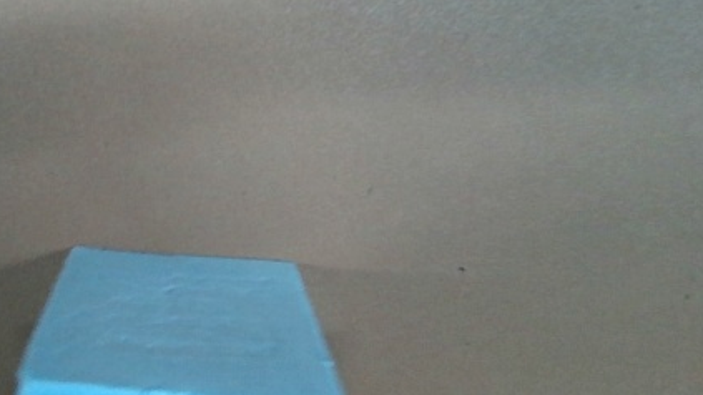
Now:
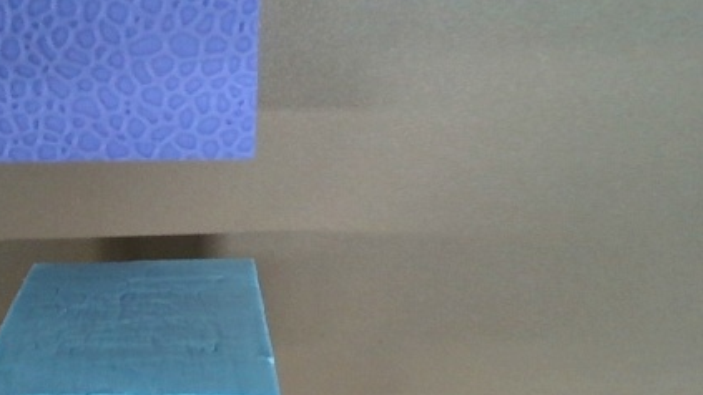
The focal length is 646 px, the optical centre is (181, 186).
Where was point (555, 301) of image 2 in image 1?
out of view
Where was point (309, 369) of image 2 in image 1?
out of view
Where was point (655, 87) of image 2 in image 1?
out of view
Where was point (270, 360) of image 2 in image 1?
moved
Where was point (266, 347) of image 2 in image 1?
moved
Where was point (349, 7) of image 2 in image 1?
out of view
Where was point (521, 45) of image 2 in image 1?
out of view
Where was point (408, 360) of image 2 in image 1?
out of view
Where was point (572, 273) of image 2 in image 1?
out of view
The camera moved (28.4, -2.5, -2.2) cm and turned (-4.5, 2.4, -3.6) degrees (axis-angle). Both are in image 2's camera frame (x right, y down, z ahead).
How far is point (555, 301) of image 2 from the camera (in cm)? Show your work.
In image 1: out of view, so can't triangulate
Depth by eye ≈ 21.1 cm
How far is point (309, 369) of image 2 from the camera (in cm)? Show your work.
In image 1: out of view, so can't triangulate
Depth by eye ≈ 21.8 cm
